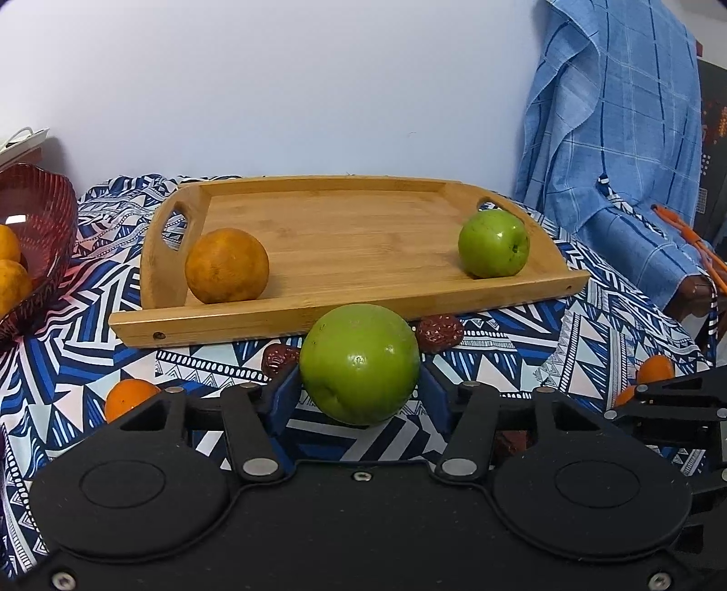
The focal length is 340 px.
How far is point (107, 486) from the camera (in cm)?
4.3
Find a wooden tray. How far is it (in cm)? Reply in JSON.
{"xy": [341, 241], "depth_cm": 29.5}
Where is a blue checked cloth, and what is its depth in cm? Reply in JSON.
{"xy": [614, 107], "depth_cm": 49.5}
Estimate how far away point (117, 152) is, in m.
0.438
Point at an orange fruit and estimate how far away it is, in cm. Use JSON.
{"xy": [226, 265], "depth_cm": 17.1}
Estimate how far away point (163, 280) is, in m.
0.195
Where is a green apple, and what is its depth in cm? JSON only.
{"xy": [359, 356], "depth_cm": 12.6}
